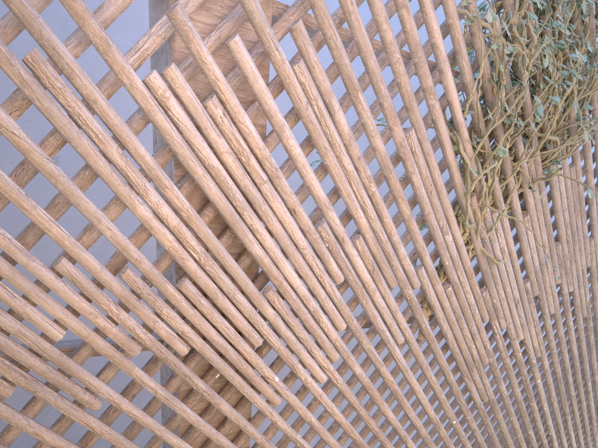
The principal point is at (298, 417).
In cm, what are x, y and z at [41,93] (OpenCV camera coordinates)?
(-46, -57, 85)

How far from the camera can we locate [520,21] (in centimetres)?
146

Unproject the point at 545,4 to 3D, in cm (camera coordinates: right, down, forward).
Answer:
(77, -129, 151)

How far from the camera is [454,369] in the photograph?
6.91 feet

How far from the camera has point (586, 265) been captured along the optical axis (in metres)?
2.35

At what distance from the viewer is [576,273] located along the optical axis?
2.29 m

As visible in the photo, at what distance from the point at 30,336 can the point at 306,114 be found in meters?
0.83

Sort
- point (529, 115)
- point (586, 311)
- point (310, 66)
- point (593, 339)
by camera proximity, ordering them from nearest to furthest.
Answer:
point (310, 66), point (529, 115), point (586, 311), point (593, 339)

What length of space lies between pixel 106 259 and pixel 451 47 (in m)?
2.46

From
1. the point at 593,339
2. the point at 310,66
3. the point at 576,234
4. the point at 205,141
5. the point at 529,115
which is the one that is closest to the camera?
the point at 205,141

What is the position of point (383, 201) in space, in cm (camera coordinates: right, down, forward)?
(25, -64, 142)

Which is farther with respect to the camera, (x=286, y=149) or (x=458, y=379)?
(x=458, y=379)

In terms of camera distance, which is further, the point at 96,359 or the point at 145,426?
the point at 96,359

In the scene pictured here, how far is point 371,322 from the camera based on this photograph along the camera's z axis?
5.28ft

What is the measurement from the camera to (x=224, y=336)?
50.4 inches

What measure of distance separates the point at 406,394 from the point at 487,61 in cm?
112

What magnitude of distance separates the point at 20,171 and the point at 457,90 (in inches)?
51.2

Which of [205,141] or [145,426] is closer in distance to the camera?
[205,141]

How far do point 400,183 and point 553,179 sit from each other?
0.81 meters

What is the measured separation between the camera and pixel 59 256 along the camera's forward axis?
1.03m

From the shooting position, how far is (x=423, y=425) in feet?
6.57

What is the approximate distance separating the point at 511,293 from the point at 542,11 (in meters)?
0.93

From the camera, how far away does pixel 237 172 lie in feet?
3.67
